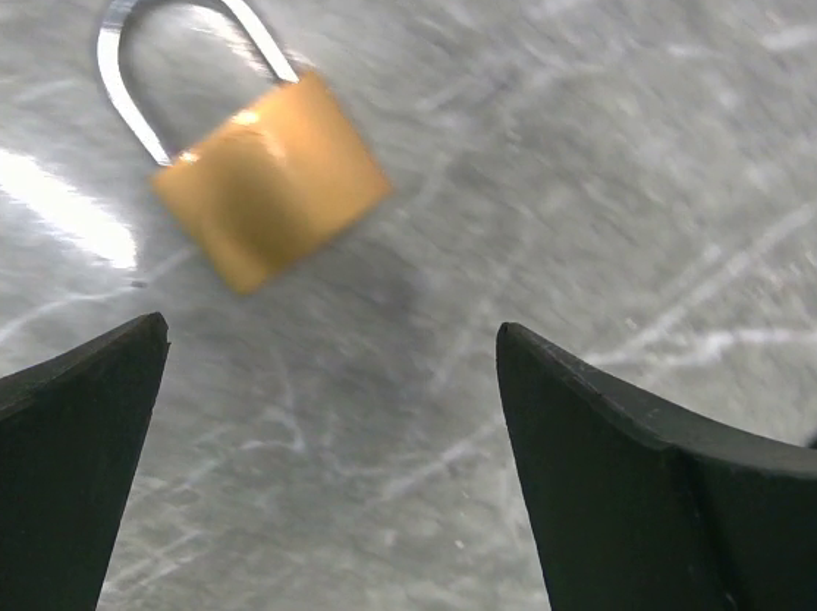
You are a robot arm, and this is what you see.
[request] Relative to the gripper, is the smooth brass padlock at [270, 188] on the left?
[reply] yes
[request] How far forward along the gripper's axis does the smooth brass padlock at [270, 188] sit relative to the gripper's fingertips in cm? Digits only.
[reply] 5.8
